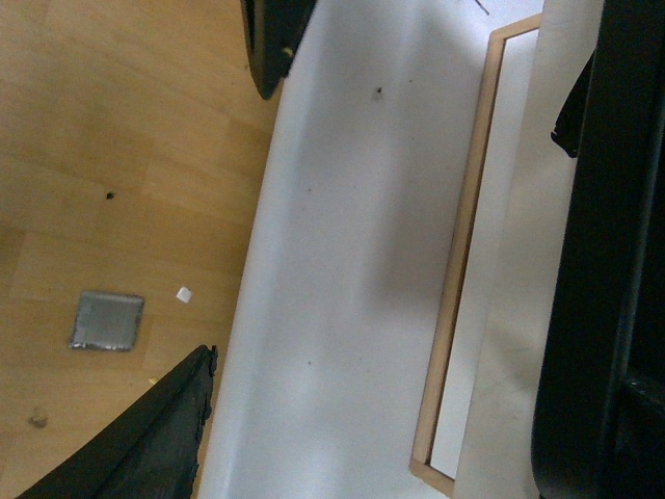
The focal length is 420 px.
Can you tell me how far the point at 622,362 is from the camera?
0.076m

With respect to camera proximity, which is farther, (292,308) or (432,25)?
(432,25)

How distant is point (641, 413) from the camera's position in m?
0.075

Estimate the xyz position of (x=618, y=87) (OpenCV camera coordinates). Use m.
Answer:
(0.055, -0.032, 0.079)

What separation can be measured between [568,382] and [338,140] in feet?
0.663

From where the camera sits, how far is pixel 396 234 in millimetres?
285

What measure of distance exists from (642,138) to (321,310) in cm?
19.6

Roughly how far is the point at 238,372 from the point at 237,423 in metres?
0.028

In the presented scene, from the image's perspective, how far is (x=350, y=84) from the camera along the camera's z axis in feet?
0.839

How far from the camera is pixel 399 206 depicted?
0.938 ft

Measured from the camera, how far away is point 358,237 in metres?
0.266

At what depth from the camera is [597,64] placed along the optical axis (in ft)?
0.268

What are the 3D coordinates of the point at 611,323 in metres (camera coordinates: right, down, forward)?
(0.051, 0.013, 0.075)

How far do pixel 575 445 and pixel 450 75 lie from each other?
294mm

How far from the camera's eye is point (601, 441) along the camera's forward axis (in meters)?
0.075

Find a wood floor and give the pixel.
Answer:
[104,156]

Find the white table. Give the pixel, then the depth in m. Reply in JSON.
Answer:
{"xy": [344, 260], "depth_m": 0.260}

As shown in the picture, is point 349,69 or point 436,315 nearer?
point 349,69

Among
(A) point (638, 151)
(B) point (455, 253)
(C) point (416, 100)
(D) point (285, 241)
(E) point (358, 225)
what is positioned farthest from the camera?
(B) point (455, 253)
